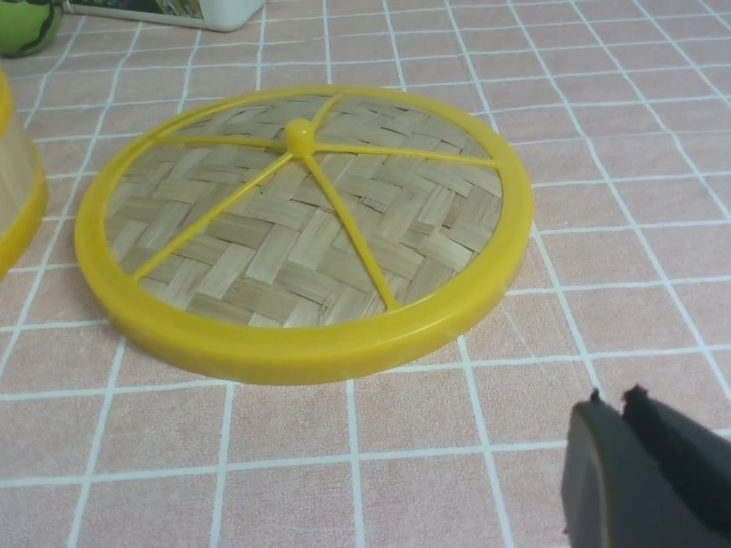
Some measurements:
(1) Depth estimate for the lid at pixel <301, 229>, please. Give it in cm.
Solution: 30.7
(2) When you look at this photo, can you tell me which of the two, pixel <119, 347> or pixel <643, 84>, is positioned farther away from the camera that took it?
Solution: pixel <643, 84>
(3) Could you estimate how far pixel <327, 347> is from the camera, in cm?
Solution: 26.9
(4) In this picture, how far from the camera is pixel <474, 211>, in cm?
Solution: 32.0
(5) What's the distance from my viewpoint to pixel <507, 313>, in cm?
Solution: 30.4
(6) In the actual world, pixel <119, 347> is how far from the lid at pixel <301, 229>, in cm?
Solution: 9.4
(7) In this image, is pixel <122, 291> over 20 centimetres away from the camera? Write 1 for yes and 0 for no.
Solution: 1
